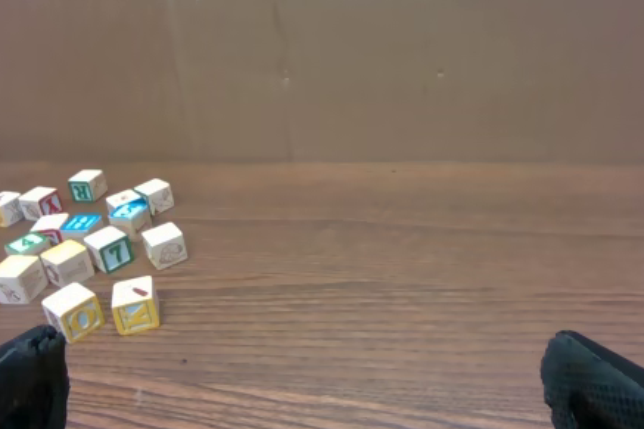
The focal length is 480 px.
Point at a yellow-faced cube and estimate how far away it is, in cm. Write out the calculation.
Position in the image: (134, 292)
Endpoints: (129, 281), (139, 331)
Size in the image = sqrt((139 - 129)^2 + (331 - 281)^2) = 51 px
Actual size: about 4.0 cm
Distance = focal length * actual size / size in the image = 480 * 4.0 / 51 = 37.6 cm
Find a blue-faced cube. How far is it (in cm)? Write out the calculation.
Position in the image: (108, 245)
Endpoints: (101, 231), (120, 268)
Size in the image = sqrt((120 - 101)^2 + (268 - 231)^2) = 42 px
Actual size: about 3.9 cm
Distance = focal length * actual size / size in the image = 480 * 3.9 / 42 = 44.6 cm
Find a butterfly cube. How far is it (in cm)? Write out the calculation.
Position in the image: (164, 241)
Endpoints: (158, 226), (171, 265)
Size in the image = sqrt((171 - 158)^2 + (265 - 226)^2) = 41 px
Actual size: about 3.9 cm
Distance = focal length * actual size / size in the image = 480 * 3.9 / 41 = 45.7 cm
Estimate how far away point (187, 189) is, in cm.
60.3
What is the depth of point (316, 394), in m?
0.308
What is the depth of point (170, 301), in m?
0.404
